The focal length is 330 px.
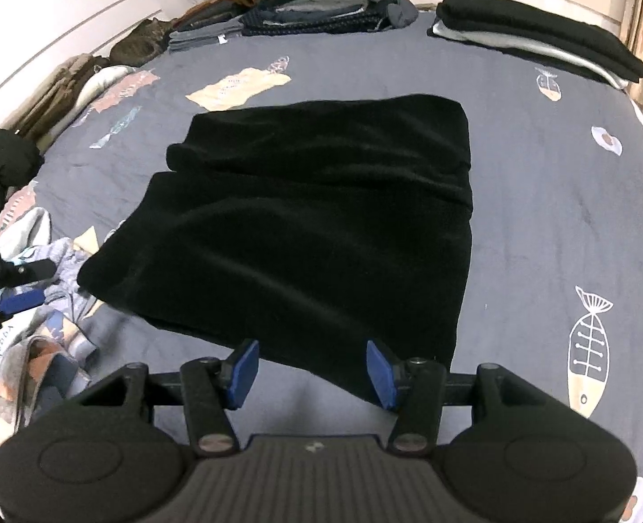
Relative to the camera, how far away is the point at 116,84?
90.7 cm

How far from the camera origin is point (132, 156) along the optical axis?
0.558 metres

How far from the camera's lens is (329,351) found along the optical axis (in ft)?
0.898

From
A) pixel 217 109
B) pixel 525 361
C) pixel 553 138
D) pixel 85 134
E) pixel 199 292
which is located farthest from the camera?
pixel 85 134

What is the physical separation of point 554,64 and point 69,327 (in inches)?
41.58

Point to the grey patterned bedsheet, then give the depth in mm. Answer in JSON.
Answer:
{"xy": [539, 217], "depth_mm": 329}

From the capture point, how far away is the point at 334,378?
0.268m

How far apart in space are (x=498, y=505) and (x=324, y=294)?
25.9 centimetres

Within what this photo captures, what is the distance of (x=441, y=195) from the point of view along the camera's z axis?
0.335 metres

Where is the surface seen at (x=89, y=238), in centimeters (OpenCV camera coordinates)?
(-37.9, -3.9, 44.6)

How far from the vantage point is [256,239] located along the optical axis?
33.3 centimetres

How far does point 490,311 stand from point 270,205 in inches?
9.90

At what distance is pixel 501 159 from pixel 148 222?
478mm

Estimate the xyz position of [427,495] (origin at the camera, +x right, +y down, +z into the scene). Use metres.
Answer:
(0.017, 0.037, 0.041)

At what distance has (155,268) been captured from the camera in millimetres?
329

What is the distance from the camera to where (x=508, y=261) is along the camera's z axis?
12.08 inches

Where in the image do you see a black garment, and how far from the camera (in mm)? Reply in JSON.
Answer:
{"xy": [317, 217], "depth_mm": 341}

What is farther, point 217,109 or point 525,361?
point 217,109

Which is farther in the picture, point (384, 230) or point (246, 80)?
point (246, 80)
